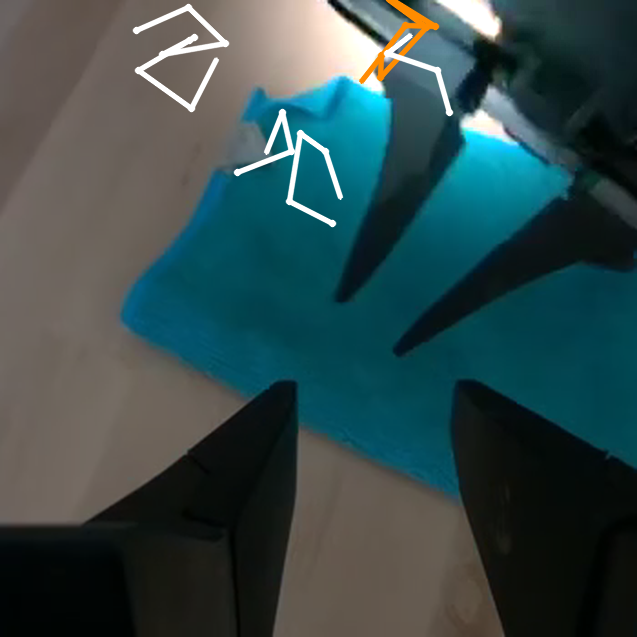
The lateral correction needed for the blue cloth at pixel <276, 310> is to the left.
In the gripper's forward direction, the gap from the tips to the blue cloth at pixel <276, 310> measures 140 millimeters.
